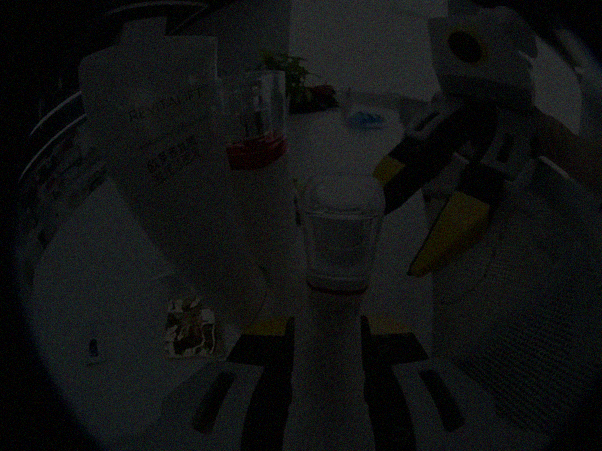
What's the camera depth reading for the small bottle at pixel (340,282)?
Looks like 8.4 cm.
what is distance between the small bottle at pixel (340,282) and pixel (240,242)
Roughly 5.0 cm.
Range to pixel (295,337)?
It's 13.8 cm away.
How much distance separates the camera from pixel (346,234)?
It's roughly 7.3 cm from the lens.
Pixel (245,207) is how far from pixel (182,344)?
Somewhere around 13.6 cm.
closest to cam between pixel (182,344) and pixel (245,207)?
It looks like pixel (245,207) is nearer.
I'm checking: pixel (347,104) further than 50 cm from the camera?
yes
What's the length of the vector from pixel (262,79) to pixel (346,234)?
Close to 8.1 cm.
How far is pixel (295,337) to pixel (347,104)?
Straight line: 109.9 cm.
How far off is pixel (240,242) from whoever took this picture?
Roughly 8.9 cm from the viewpoint.
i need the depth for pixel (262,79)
7.0 cm, roughly.
